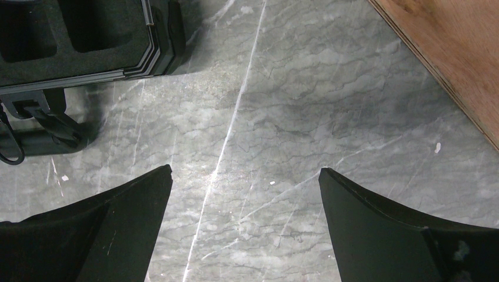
tool tip to the wooden board at <448, 29>, distance please
Use centimetres. Roughly is fine.
Answer: roughly 16 centimetres
